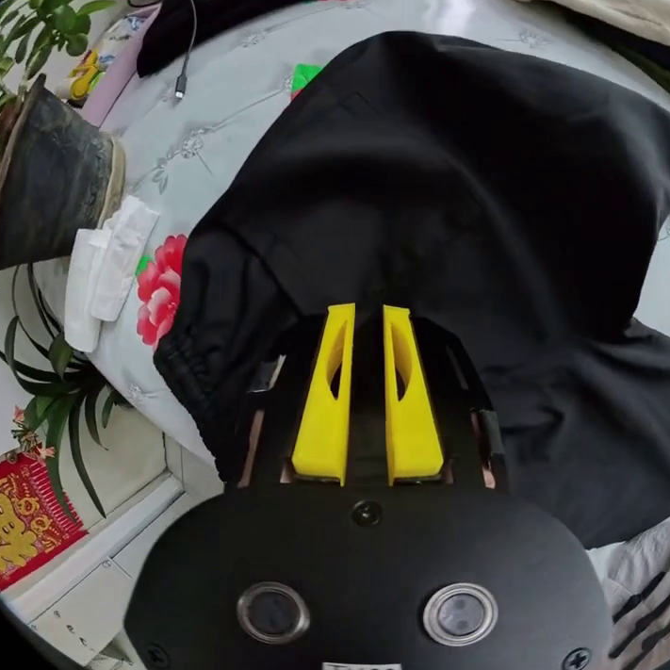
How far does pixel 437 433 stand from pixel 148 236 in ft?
0.919

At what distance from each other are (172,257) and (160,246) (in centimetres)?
2.2

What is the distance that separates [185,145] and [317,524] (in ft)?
0.963

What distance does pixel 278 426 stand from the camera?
7.5 centimetres

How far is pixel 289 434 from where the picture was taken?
73 millimetres

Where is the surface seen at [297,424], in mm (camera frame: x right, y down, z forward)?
(-11, 26, 75)

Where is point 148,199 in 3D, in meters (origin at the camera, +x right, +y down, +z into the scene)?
(-0.193, -0.128, 0.209)

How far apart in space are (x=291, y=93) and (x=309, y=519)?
259mm

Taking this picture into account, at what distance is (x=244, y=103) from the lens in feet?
0.557

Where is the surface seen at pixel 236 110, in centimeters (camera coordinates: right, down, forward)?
(-9.6, -19.1, 17.3)

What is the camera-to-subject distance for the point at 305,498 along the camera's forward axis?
0.174 feet

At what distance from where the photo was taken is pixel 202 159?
18.8 cm

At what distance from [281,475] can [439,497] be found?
0.039m

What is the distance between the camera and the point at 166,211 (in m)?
0.205

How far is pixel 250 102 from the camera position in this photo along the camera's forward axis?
0.169 meters

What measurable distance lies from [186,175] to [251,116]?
0.257 feet

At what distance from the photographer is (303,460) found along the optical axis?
6.7 cm

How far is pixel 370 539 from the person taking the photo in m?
0.045
